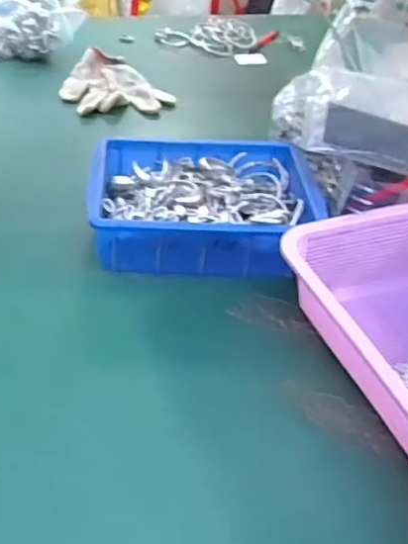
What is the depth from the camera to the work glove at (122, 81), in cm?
92.6
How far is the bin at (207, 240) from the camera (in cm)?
64.7
